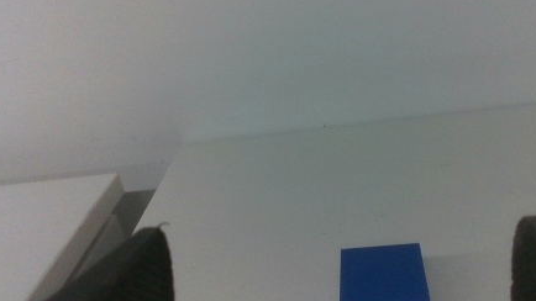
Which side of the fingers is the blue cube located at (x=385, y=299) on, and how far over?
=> 3.0 cm right
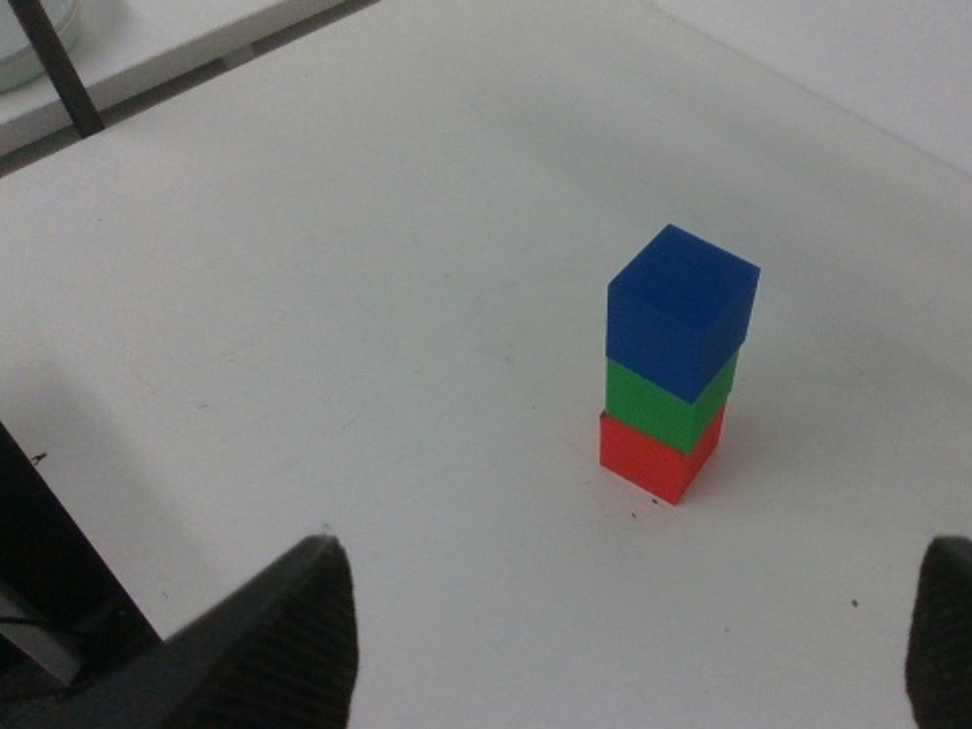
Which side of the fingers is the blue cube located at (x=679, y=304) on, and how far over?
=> 3.6 cm right
